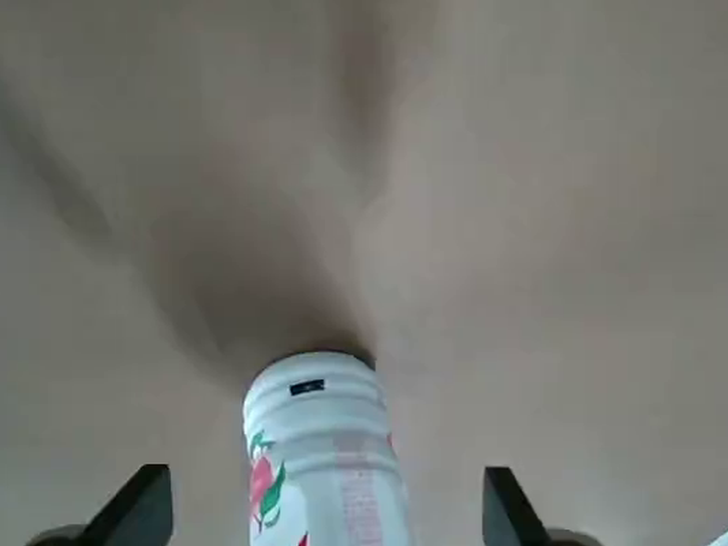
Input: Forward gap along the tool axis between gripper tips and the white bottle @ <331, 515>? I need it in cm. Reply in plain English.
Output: In the gripper's forward direction, the gap from the tips to the white bottle @ <331, 515> measures 2.5 cm.
